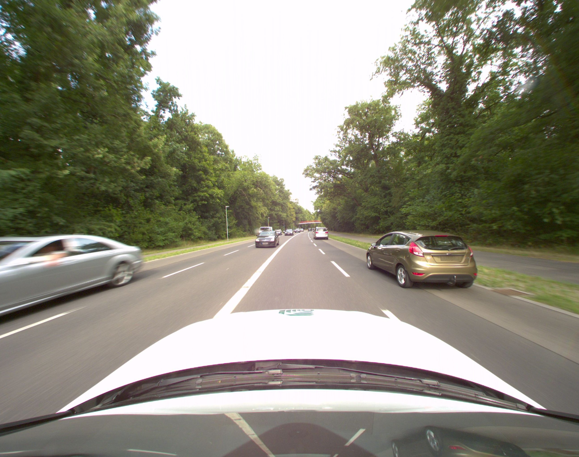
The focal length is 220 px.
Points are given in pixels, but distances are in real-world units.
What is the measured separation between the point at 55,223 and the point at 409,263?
63.0 feet

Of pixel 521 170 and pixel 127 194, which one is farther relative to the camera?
pixel 127 194

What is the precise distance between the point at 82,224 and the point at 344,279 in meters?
16.1

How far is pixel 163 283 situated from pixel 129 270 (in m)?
0.97

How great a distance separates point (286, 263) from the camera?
9505 millimetres

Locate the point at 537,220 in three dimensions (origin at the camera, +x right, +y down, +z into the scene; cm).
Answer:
(1224, -33, 1088)

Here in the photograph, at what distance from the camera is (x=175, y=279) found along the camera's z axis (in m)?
6.83

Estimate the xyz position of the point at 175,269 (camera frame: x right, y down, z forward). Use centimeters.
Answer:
(-475, 168, 873)

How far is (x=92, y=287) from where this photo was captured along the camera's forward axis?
5210 mm

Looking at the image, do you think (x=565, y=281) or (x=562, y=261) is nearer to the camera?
(x=565, y=281)

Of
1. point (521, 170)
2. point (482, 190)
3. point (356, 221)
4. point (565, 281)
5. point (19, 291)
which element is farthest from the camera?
point (356, 221)

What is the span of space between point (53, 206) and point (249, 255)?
1085 centimetres

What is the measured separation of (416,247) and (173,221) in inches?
934

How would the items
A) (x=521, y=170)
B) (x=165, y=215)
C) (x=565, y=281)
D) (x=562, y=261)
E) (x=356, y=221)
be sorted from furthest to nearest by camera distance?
(x=356, y=221), (x=165, y=215), (x=521, y=170), (x=562, y=261), (x=565, y=281)

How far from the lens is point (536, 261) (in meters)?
8.23

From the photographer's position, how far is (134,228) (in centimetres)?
1849

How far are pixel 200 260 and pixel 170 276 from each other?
3.94 metres

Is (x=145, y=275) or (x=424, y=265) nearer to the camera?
(x=424, y=265)

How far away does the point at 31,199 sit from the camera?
35.9 feet

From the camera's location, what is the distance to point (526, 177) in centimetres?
1048

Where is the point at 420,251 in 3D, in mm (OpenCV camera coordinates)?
(2835, 538, 4847)

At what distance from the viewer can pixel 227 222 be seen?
34403mm

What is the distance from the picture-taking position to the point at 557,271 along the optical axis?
6597mm
